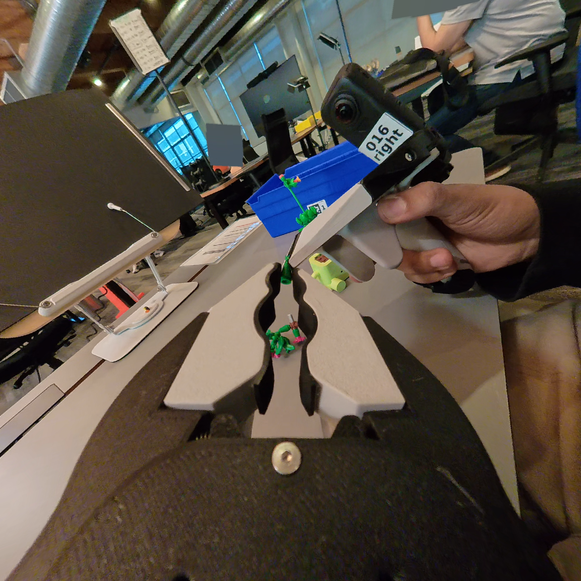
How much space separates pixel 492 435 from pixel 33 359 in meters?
2.33

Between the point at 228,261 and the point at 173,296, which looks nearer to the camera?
the point at 173,296

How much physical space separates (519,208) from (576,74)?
67.32 inches

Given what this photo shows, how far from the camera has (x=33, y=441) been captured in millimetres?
356

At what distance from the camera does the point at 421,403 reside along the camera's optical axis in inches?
2.54

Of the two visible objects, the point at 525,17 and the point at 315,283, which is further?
the point at 525,17

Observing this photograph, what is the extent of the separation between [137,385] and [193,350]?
0.02 m

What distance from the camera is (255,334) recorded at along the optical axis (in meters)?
0.09

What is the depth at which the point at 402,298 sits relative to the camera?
26.4 centimetres

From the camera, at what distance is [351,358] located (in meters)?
0.08

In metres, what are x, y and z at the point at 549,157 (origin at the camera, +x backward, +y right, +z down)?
(-1.405, 1.488, -0.767)

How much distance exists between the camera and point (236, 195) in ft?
9.10

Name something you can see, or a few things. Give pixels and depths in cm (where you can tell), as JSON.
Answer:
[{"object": "tall flower stem", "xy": [296, 201]}, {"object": "stand", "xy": [103, 273], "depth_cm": 40.4}, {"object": "lime block", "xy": [327, 274], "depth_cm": 31.2}, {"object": "grey table", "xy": [410, 330], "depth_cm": 22.7}, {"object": "blue bin", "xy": [315, 191], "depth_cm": 48.9}]

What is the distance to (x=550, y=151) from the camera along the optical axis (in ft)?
4.59

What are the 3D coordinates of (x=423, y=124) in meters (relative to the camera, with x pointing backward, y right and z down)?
(-0.203, 0.111, -0.138)

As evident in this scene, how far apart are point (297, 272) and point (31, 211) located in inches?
19.55

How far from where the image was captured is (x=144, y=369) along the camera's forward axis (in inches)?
2.90

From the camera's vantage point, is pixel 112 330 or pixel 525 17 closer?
pixel 112 330
